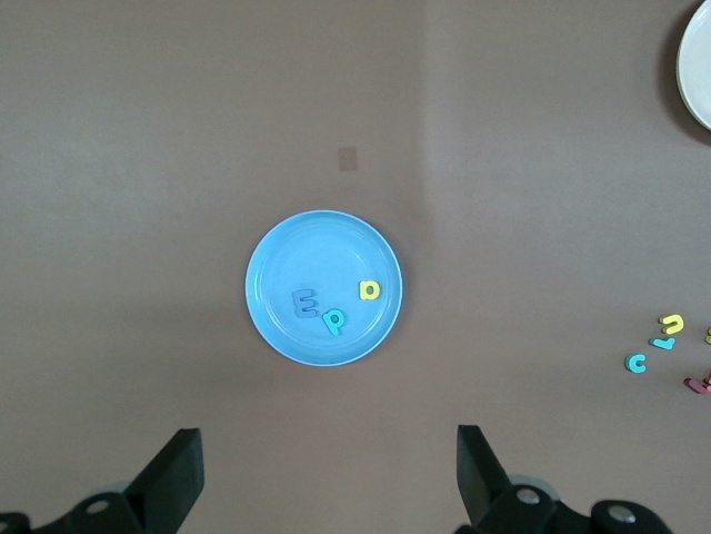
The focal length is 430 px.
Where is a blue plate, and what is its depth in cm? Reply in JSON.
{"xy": [324, 277], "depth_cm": 55.7}
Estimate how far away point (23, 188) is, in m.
0.560
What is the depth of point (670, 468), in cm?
57.6
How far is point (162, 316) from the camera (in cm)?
57.1
